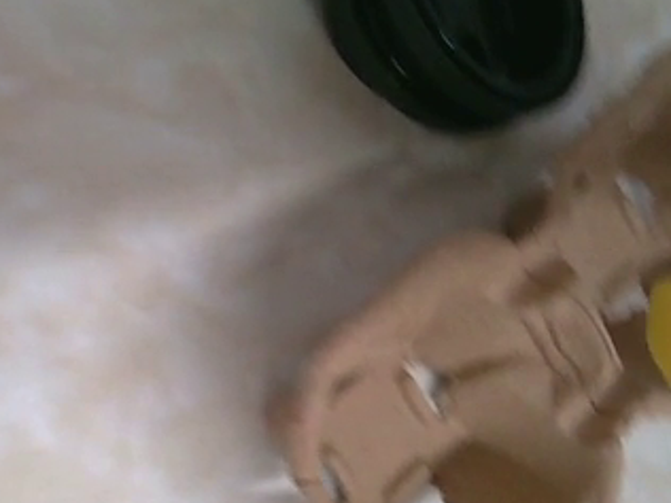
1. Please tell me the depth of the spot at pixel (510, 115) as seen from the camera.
25.5 cm
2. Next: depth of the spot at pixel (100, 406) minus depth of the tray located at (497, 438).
-5.2 cm
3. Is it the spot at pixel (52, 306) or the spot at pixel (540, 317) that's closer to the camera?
The spot at pixel (52, 306)
